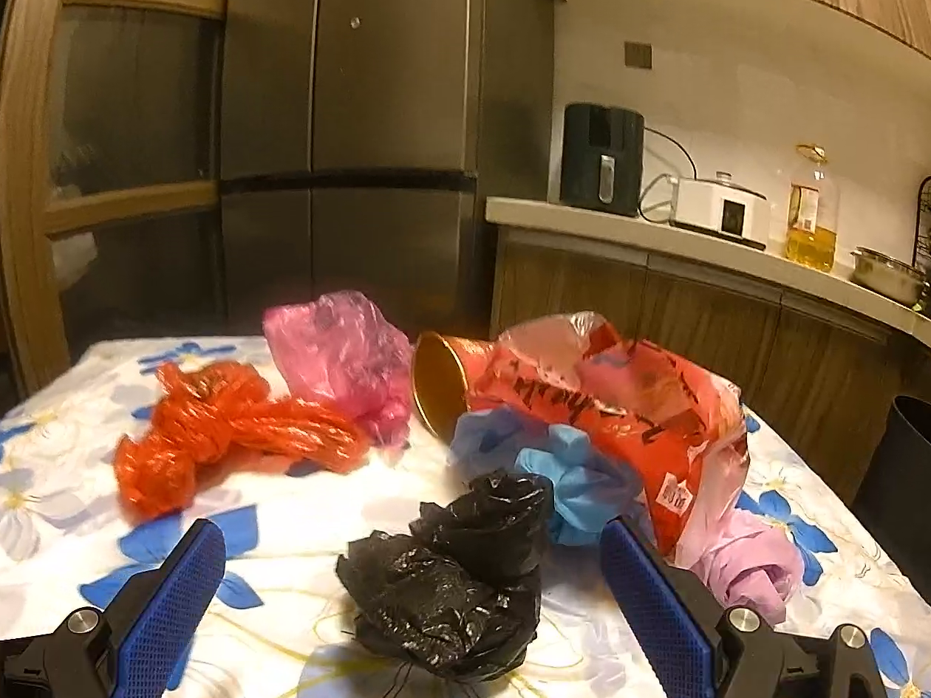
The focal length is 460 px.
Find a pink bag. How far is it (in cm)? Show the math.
Pixel: (334, 348)
Edges: (268, 310), (409, 392)
Size in pixels = sqrt((409 - 268)^2 + (392 - 310)^2) = 163 px
True size ≈ 10.9 cm
Distance from the camera = focal length * true size / size in pixels = 460 * 10.9 / 163 = 30.8 cm
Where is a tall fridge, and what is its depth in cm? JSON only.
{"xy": [387, 68], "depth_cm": 72.3}
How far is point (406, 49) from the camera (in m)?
0.69
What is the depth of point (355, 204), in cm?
88.1
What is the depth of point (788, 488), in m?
0.27
